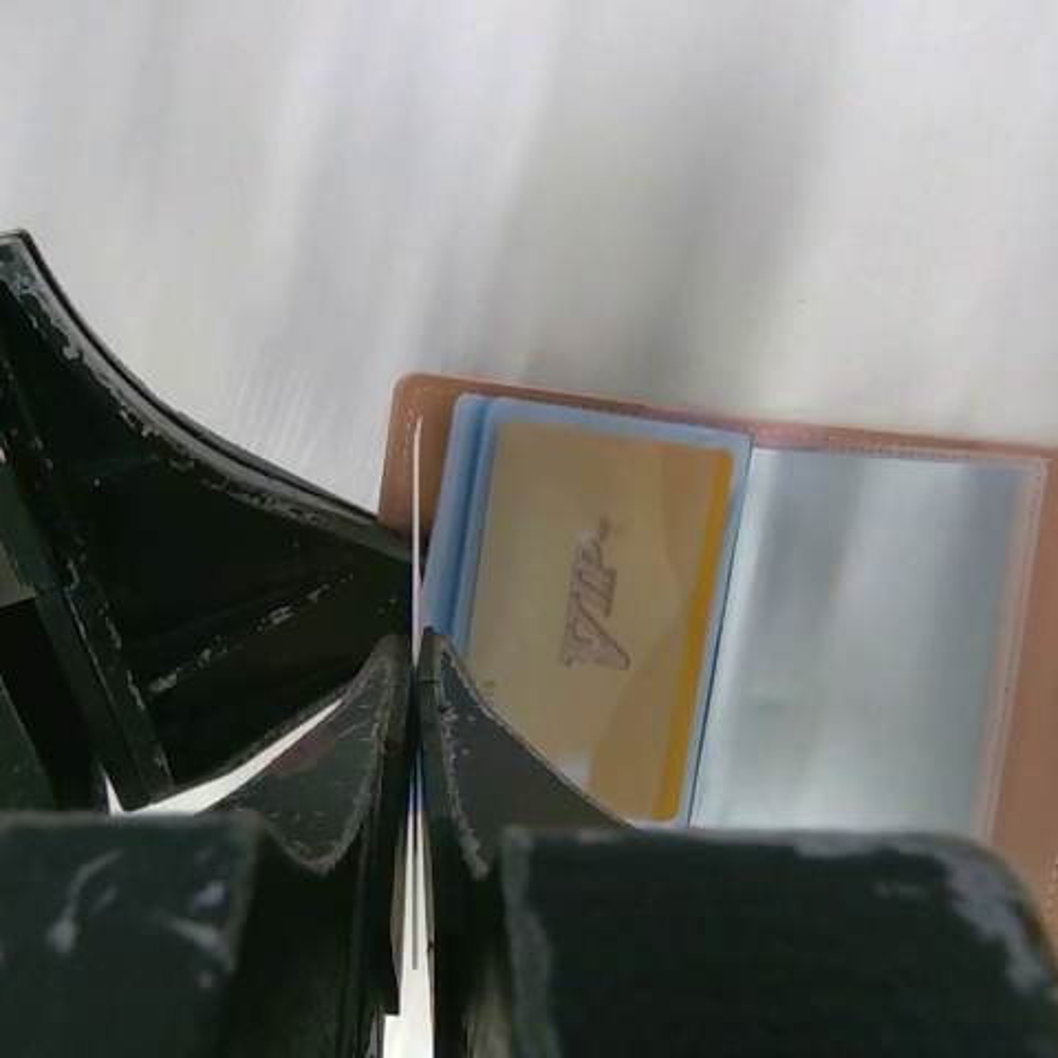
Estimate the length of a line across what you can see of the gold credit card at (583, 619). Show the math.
Actual size ≈ 5.3 cm
Endpoints: (472, 605), (710, 637)
Size in pixels = √((710 − 472)² + (637 − 605)²) = 240 px
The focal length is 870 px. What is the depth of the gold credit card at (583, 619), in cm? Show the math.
Depth = focal length × actual size / size in pixels = 870 × 5.3 / 240 = 19.2 cm
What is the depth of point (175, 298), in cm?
28.8
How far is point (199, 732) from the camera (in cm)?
16.6
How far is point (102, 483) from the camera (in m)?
0.141
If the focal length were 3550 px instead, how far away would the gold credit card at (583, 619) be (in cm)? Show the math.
Depth = focal length × actual size / size in pixels = 3550 × 5.3 / 240 = 78.4 cm
